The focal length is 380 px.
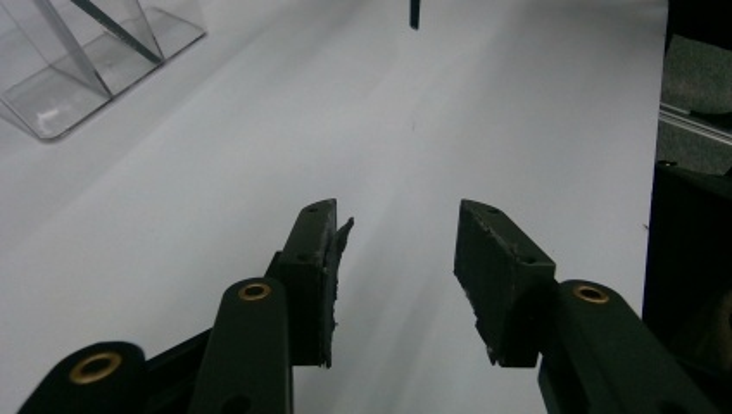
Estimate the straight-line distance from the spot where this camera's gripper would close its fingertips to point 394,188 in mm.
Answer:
92

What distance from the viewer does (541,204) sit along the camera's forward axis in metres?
0.204

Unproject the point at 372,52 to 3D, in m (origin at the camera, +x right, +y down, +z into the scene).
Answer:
(0.004, -0.110, 0.265)

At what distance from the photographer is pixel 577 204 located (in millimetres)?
206

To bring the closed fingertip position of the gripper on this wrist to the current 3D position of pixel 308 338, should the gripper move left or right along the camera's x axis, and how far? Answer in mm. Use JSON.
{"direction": "left", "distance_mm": 22}

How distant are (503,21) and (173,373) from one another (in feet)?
1.061

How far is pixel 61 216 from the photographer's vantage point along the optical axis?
0.184 metres

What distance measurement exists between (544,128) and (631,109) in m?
0.069

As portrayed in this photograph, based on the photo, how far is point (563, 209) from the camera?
20.3cm

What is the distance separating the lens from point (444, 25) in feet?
0.944

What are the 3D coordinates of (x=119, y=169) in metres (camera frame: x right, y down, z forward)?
(-0.132, -0.020, 0.200)

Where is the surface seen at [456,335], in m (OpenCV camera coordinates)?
(0.040, 0.056, 0.164)

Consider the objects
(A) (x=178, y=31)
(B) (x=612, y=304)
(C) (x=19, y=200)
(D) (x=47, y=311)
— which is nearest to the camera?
(B) (x=612, y=304)

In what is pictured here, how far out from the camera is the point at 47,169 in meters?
0.197

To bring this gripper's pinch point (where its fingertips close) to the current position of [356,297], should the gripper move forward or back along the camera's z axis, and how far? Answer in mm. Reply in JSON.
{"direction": "forward", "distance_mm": 57}

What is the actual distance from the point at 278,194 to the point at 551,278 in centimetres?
15.1

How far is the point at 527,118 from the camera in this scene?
0.786 feet

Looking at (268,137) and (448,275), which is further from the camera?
(268,137)

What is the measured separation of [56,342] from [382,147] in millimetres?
177

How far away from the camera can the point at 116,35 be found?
0.209 metres

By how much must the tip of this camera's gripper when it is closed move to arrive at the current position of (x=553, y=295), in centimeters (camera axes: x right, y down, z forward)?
(2.6, 0.9, -4.2)

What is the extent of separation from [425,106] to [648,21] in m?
0.227

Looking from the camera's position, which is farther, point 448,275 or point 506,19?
point 506,19

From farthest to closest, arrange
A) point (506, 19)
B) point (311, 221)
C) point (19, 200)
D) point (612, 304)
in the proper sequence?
point (506, 19)
point (19, 200)
point (311, 221)
point (612, 304)

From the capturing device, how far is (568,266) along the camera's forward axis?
7.27 inches

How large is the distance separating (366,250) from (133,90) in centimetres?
17.9
